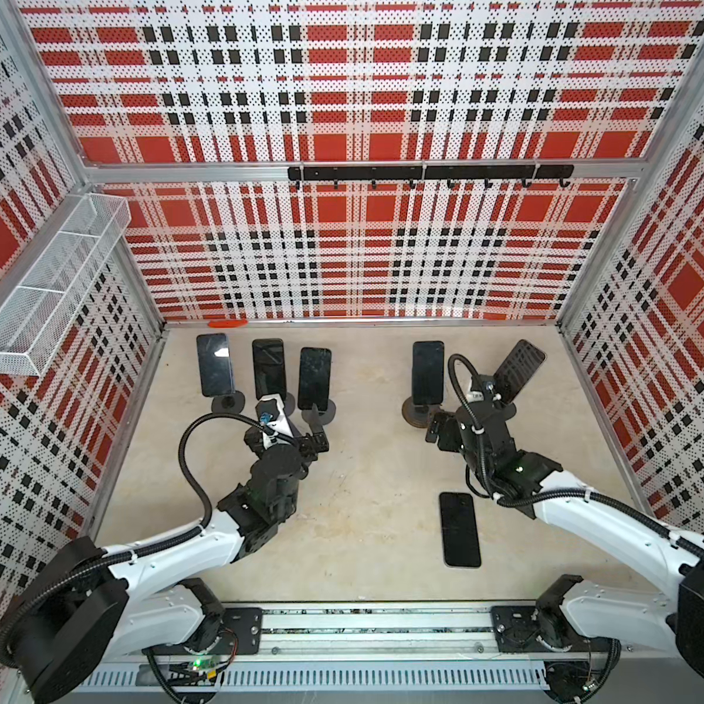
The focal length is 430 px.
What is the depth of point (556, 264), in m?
1.13
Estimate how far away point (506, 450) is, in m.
0.63
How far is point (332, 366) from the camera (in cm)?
97.0
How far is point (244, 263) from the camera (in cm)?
113.4
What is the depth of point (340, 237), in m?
1.08
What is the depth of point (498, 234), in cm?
106.6
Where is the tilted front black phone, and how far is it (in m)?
(460, 541), 0.843 m
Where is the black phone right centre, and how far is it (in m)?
(421, 352), 0.938 m
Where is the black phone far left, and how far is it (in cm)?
(209, 345), 99.4 cm
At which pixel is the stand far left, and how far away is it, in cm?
(224, 406), 105.2 cm
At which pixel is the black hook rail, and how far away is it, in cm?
(525, 173), 89.4 cm
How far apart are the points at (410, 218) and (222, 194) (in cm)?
44.1
